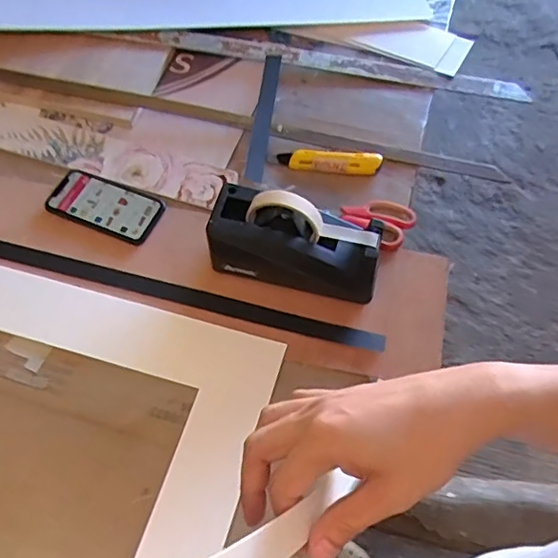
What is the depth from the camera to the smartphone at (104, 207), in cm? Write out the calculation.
Opposite edges: (55, 186), (155, 225)
Real span across the view ≈ 14.3 cm
Span in the image = sqrt((155 - 55)^2 + (225 - 186)^2) = 107 px
Focal length ≈ 580 px
Depth = focal length * real span / span in the image = 580 * 14.3 / 107 = 77.5 cm
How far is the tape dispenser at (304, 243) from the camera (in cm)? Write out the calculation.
Opposite edges: (206, 224), (377, 263)
Real span across the view ≈ 20.7 cm
Span in the image = sqrt((377 - 206)^2 + (263 - 224)^2) = 175 px
Depth = focal length * real span / span in the image = 580 * 20.7 / 175 = 68.6 cm
